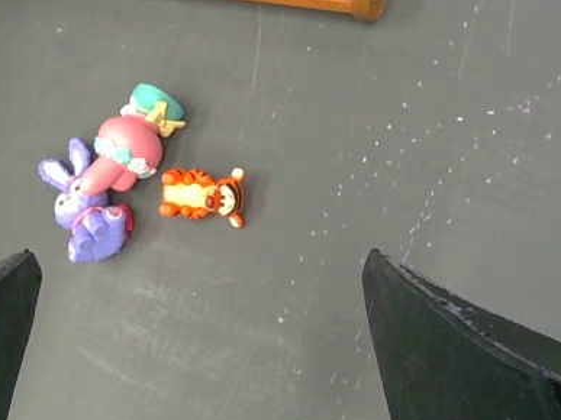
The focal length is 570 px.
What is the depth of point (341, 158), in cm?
33.0
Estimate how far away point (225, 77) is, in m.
0.374
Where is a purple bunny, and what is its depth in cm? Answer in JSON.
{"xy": [100, 226], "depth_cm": 33.7}
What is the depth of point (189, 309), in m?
0.339
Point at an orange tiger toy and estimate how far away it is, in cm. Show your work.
Location: (193, 194)
Endpoints: (163, 196), (243, 198)
Apparent size = sqrt((243 - 163)^2 + (198 - 196)^2) = 80 px
Physical size: about 4.7 cm
Distance = focal length * physical size / apparent size = 570 * 4.7 / 80 = 33.5 cm
